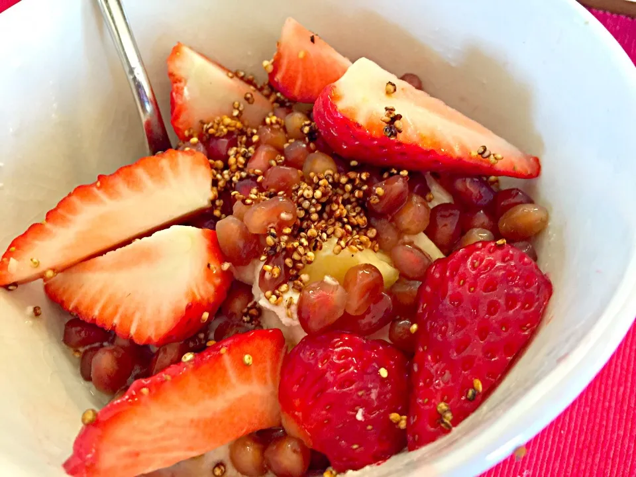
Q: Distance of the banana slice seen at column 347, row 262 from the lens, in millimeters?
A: 130 mm
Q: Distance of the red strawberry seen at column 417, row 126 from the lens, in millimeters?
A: 133 mm
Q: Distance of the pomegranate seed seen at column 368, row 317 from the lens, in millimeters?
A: 126 mm
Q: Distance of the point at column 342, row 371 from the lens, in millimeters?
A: 118 mm
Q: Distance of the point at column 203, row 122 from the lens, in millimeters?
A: 153 mm
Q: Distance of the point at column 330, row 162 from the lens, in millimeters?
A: 137 mm
